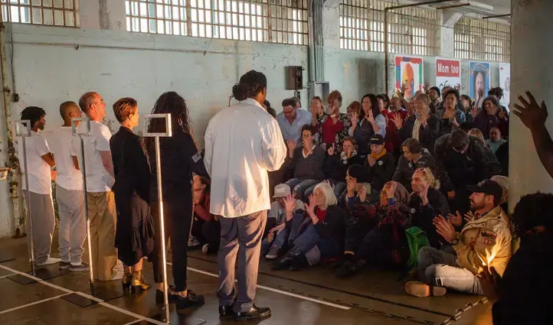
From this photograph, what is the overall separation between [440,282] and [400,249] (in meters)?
0.68

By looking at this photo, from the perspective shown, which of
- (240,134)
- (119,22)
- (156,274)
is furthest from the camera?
(119,22)

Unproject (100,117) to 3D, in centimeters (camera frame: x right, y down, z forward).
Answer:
(-162, -42, 512)

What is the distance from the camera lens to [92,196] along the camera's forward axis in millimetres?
5012

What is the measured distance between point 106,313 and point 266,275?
5.00 feet

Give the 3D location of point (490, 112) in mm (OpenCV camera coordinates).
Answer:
(2805, -663, 7425)

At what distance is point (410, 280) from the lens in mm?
4830

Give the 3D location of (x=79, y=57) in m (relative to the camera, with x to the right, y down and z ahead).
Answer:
(-2.66, -1.42, 7.49)

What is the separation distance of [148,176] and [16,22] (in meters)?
3.89

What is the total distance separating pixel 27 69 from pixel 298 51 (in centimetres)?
514

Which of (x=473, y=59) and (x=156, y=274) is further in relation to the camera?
(x=473, y=59)

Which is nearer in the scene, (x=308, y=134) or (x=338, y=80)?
(x=308, y=134)

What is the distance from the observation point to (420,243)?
4.99 m

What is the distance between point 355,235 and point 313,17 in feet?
21.4

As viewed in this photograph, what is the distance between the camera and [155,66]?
836 cm

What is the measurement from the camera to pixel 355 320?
13.3ft

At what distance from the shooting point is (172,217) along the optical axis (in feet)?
13.9

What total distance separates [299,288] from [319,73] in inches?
265

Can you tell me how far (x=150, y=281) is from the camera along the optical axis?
5136 millimetres

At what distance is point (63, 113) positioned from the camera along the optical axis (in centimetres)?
539

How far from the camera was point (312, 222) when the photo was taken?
5556mm

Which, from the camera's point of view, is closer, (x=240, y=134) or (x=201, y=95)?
(x=240, y=134)

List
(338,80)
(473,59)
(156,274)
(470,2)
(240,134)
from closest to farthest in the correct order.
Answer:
(240,134) < (156,274) < (338,80) < (470,2) < (473,59)
